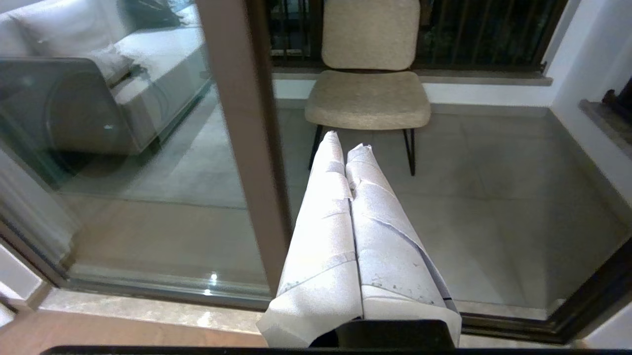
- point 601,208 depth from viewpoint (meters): 1.45
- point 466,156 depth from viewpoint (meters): 1.80
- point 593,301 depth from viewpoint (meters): 0.89
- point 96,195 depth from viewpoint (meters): 0.86
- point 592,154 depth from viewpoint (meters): 1.60
